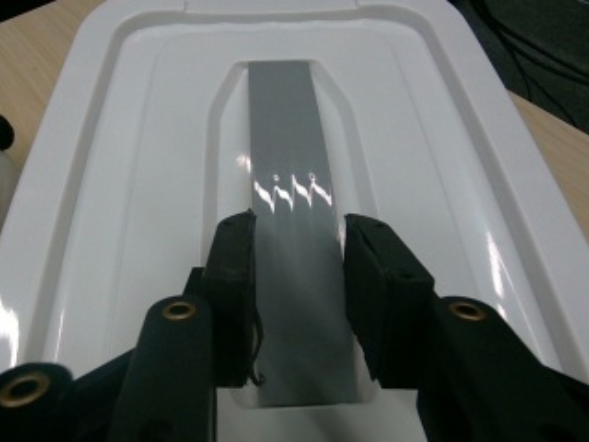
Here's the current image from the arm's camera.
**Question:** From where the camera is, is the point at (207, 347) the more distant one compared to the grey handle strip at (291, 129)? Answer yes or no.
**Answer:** no

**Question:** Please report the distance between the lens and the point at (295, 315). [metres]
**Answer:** The point at (295, 315) is at a depth of 0.119 metres.

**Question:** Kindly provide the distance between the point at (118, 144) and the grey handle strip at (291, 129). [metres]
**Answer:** The distance from the point at (118, 144) to the grey handle strip at (291, 129) is 0.084 metres.

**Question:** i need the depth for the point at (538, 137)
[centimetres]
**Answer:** Looking through the camera, the point at (538, 137) is about 33.2 centimetres away.

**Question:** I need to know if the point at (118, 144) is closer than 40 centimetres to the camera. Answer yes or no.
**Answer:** yes

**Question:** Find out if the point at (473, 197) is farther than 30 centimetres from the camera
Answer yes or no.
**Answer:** no

